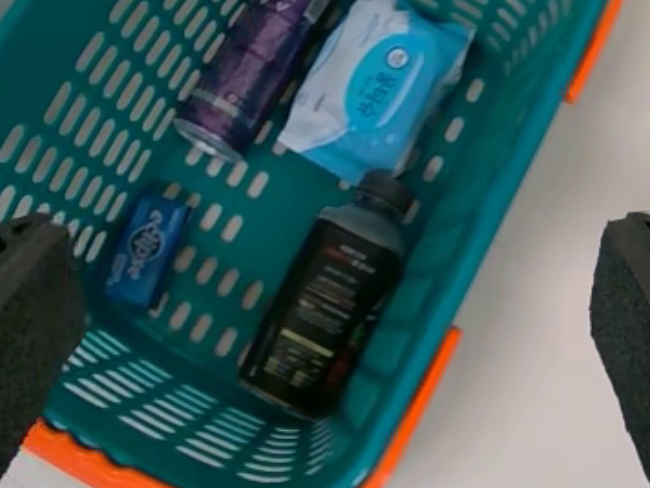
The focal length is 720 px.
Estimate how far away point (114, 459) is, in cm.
31.7
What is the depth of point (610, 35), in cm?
42.1
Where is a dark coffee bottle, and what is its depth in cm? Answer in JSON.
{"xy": [327, 317], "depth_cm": 44.4}
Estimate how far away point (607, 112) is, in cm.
41.0
